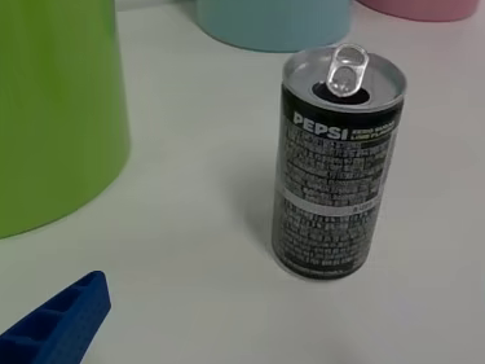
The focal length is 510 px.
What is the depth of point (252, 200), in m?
0.291
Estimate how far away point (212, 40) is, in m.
0.462
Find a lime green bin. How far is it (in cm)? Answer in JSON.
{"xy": [60, 114], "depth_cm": 24.0}
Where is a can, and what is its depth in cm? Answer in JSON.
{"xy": [338, 128], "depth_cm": 19.8}
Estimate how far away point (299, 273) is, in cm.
24.9
